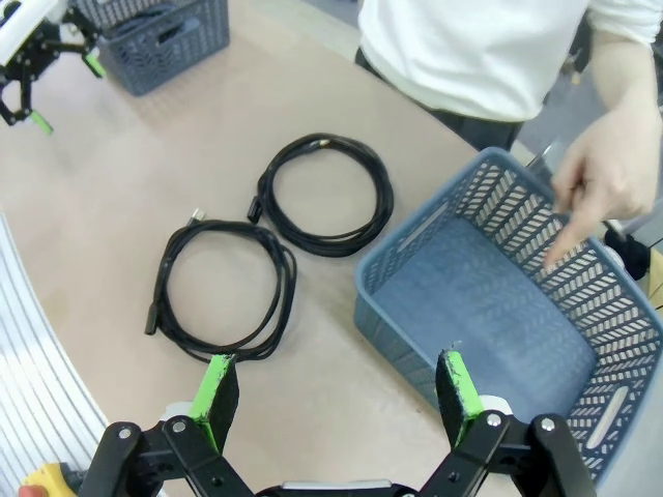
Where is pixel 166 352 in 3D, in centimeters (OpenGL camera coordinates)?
(-17.9, -10.5, -37.3)

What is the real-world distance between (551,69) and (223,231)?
0.503 meters

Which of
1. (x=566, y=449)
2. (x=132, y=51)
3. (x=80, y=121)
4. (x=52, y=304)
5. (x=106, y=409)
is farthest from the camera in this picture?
(x=80, y=121)

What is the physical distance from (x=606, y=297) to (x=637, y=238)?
1.635 meters

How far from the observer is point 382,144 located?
0.503 metres

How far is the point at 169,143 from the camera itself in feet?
1.586

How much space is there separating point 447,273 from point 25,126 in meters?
0.748

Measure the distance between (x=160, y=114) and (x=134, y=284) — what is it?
0.273 metres

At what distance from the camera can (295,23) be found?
2019 mm

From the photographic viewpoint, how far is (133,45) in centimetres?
43.0

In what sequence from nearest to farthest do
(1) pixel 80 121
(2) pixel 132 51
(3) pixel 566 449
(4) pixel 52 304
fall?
(3) pixel 566 449 → (4) pixel 52 304 → (2) pixel 132 51 → (1) pixel 80 121

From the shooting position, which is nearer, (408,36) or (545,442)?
(545,442)

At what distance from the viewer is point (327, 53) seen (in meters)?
0.582

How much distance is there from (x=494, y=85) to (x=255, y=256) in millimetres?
403

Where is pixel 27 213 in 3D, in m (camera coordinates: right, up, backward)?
(-0.452, 0.063, -0.426)

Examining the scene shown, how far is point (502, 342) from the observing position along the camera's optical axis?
15.64 inches

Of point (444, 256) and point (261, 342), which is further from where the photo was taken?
point (444, 256)

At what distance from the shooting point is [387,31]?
1.613ft

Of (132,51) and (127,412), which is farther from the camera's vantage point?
(132,51)

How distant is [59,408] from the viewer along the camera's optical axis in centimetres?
44.2

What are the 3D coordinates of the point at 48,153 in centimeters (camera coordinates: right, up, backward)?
(-46.0, 16.6, -47.0)

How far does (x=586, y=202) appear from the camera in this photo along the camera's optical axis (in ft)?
0.804

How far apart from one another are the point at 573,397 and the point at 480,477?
0.416 m
